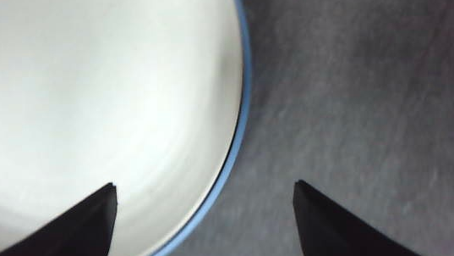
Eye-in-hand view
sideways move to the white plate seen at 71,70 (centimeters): left 7.1
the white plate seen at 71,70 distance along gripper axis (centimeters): 9.0
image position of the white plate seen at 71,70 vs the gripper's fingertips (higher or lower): higher
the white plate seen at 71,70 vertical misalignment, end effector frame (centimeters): up 1.5
